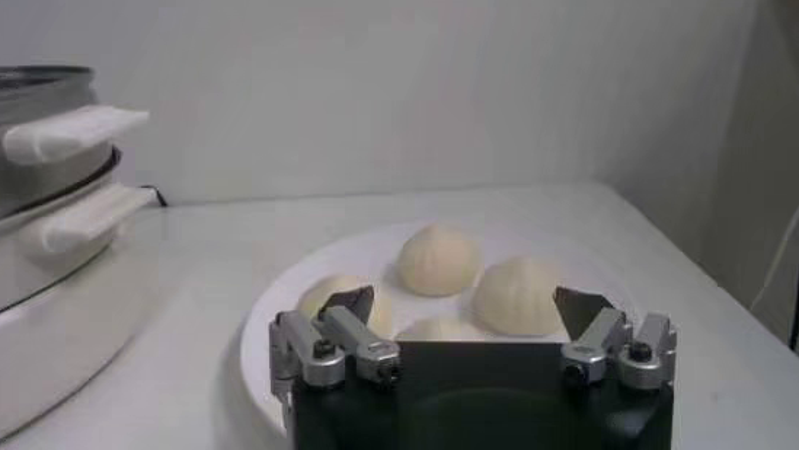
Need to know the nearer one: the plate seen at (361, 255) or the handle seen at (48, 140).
the handle
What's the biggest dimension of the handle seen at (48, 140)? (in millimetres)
94 mm
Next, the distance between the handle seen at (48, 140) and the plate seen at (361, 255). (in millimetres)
281 mm
